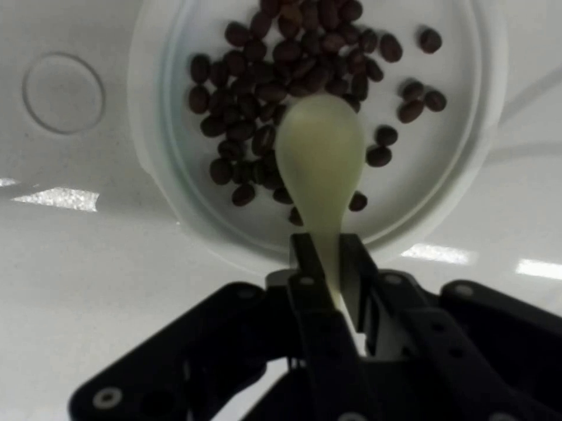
> Tell me the distance from the camera to pixel (34, 216). I need it in centimetres. No need to be exact. Tell me briefly.
16 centimetres from the camera.
> distance from camera to the white plate at (415, 193), in centimetres? No need to be exact. Tell me briefly.
The camera is 21 centimetres from the white plate at (415, 193).
> What depth does the camera see pixel (196, 253) at, in centimetres? No need to be exact. Tell me briefly.
18 centimetres, roughly.
> So how far away from us is pixel (130, 289) in this picture, in centimetres? No need to be exact. Tell me briefly.
Estimated at 18 centimetres.
> Of pixel (255, 292) and pixel (174, 335), which has the smaller depth? Tell me briefly.
Pixel (174, 335) is nearer.
> Depth reading at pixel (14, 273), in centimetres? No need to be exact. Tell me briefly.
16 centimetres.
> how far between pixel (174, 335) and the white plate at (415, 193)
I need it in centimetres. No need to be exact. Tell me briefly.
14 centimetres
> Could you work out the distance between pixel (34, 216) and pixel (196, 253), in centimetres? No need to be exact. Tell me briefly.
That's roughly 7 centimetres.
